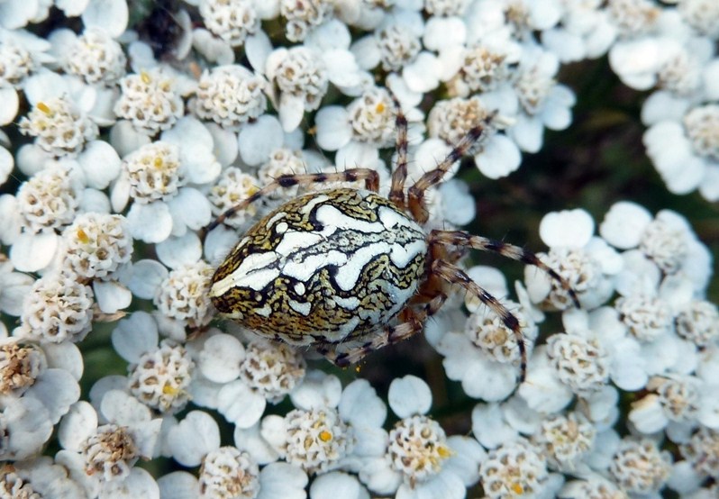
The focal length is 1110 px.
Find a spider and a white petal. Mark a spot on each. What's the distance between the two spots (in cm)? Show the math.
Spider: at (354, 260), depth ≈ 6.0 cm
White petal: at (567, 229), depth ≈ 6.8 cm
Gap across the image ≈ 1.3 cm
Depth gap = 6.8 − 6.0 = 0.8 cm
Total distance = √(gap across the image² + depth gap²) = √(1.3² + 0.8²) = 1.5 cm
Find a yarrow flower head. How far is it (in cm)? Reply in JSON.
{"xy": [297, 82], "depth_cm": 6.4}
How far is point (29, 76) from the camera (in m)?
0.062
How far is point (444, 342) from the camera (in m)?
0.065
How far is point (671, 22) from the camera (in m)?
0.075
